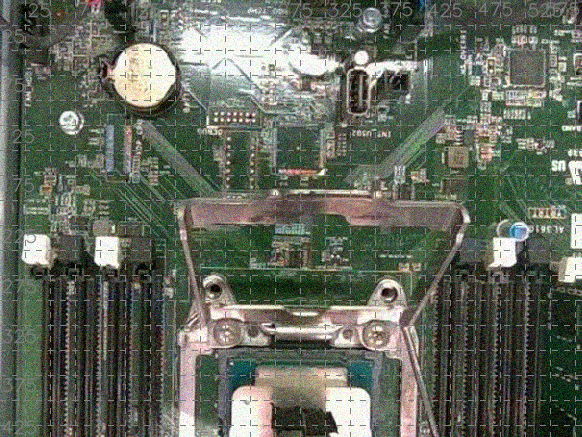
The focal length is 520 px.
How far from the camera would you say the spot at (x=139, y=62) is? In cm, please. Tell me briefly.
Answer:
The spot at (x=139, y=62) sits 16.0 centimeters from the camera.
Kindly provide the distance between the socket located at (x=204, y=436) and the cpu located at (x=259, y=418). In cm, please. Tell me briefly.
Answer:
The distance from the socket located at (x=204, y=436) to the cpu located at (x=259, y=418) is 2.1 centimeters.
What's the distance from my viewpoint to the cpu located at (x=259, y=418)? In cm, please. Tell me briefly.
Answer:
Relative to the camera, the cpu located at (x=259, y=418) sits at a depth of 15.6 centimeters.
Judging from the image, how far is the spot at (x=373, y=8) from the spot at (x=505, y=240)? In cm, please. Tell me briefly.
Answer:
The Euclidean distance from the spot at (x=373, y=8) to the spot at (x=505, y=240) measures 8.4 centimeters.
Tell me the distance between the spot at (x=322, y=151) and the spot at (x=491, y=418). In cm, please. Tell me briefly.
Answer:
The real-world distance between the spot at (x=322, y=151) and the spot at (x=491, y=418) is approximately 10.2 centimeters.
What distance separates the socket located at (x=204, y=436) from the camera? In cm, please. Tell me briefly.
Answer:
The range from the camera to the socket located at (x=204, y=436) is 16.2 centimeters.
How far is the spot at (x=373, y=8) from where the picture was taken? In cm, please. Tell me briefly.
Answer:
The spot at (x=373, y=8) is at a depth of 16.9 centimeters.
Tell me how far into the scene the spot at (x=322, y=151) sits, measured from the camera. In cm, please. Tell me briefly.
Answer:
Looking through the camera, the spot at (x=322, y=151) is about 16.9 centimeters away.
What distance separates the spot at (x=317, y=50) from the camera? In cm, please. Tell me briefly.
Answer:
From where the picture was taken, the spot at (x=317, y=50) is about 16.9 centimeters away.
